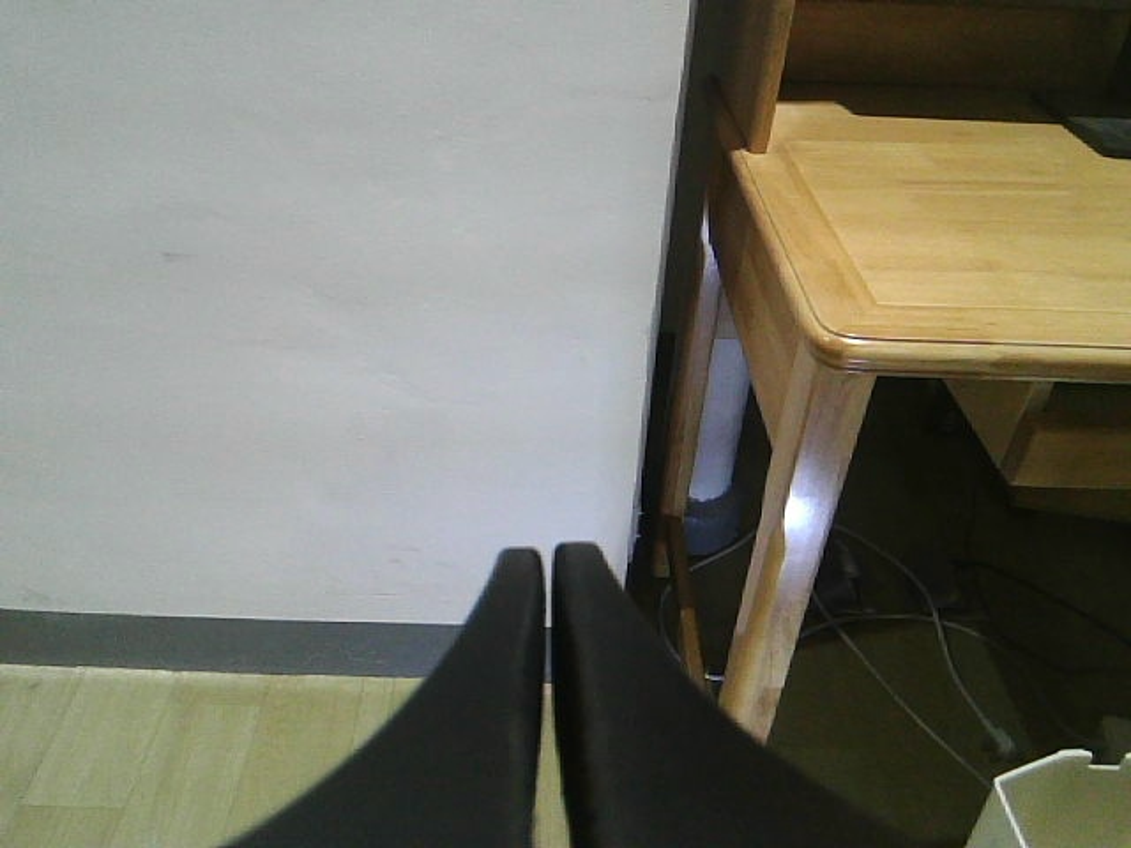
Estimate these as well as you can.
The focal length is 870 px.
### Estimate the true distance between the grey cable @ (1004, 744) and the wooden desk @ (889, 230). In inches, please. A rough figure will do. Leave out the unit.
33

